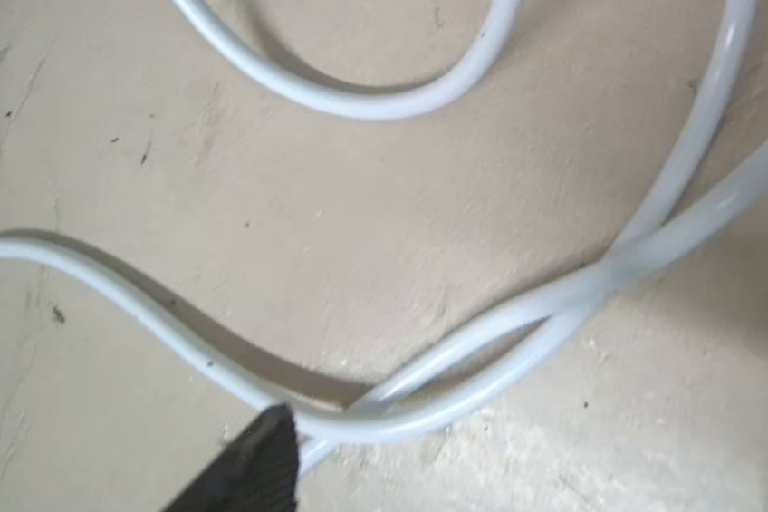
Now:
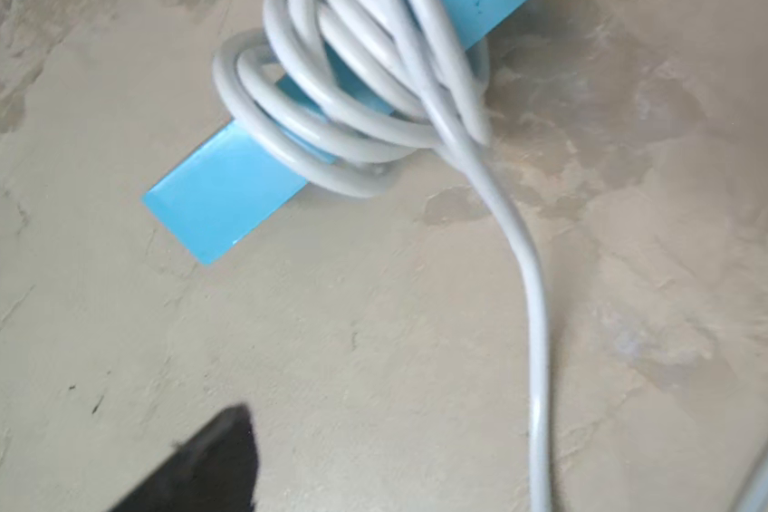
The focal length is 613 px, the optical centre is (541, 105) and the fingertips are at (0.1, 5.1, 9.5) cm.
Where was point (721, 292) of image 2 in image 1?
out of view
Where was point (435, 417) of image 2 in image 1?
[557, 87]
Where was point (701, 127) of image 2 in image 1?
out of view
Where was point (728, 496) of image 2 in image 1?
out of view
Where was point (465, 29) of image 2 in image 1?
out of view
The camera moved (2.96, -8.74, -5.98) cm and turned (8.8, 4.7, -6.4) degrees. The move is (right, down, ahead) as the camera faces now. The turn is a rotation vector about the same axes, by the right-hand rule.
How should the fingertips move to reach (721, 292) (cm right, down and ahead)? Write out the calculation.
In image 1: out of view, so can't triangulate
Estimated depth ≈ 21.9 cm
Right of the camera ≈ 6.4 cm
Down from the camera ≈ 6.2 cm
Offset = (right, down, depth) - fingertips = (6.4, 6.2, 21.9) - (0.1, 5.1, 9.5) = (6.3, 1.1, 12.4) cm
If I closed now, would that point be between the fingertips? no
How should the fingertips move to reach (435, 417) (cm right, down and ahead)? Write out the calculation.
In image 1: (557, 87)
Lens distortion: small, but non-square pixels can throw off triangulation
Estimated depth ≈ 22.9 cm
Right of the camera ≈ -4.0 cm
Down from the camera ≈ 10.9 cm
Offset = (right, down, depth) - fingertips = (-4.0, 10.9, 22.9) - (0.1, 5.1, 9.5) = (-4.1, 5.8, 13.4) cm
If I closed now, would that point be between the fingertips? no
